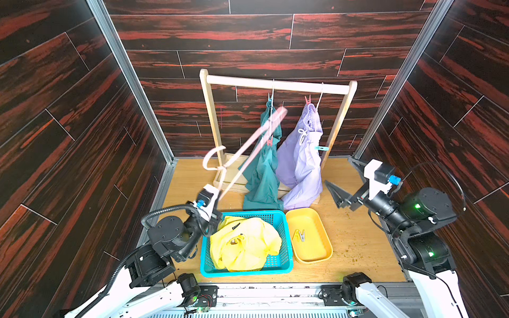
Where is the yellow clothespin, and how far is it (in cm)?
(297, 235), 89.4 cm
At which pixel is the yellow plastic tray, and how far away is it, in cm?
(310, 238), 88.8 cm
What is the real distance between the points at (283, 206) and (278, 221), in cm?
8.3
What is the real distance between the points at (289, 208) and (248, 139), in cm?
58.0
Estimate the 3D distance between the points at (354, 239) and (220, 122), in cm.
87.8
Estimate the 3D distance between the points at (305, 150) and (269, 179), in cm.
17.6
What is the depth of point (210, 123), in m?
0.849
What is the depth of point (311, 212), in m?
0.916
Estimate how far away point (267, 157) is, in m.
0.690
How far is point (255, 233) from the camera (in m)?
0.816
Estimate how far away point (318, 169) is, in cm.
69.0
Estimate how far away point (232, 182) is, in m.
0.609
